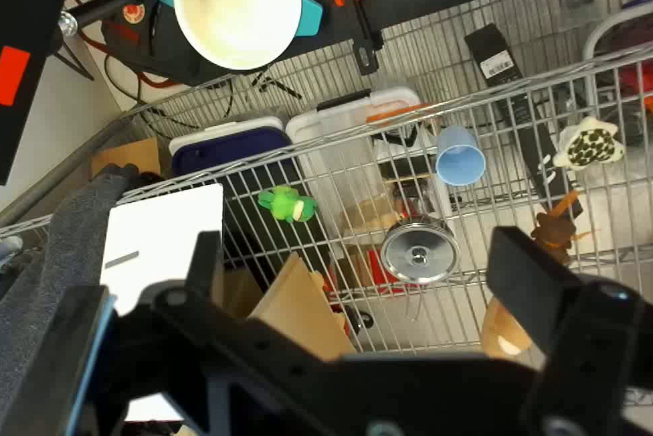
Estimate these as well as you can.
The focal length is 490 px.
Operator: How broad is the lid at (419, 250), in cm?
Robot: 10.1
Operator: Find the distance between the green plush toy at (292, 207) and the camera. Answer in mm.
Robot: 657
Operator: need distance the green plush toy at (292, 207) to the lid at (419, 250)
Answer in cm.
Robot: 17.8
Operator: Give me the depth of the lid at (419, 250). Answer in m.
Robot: 0.648
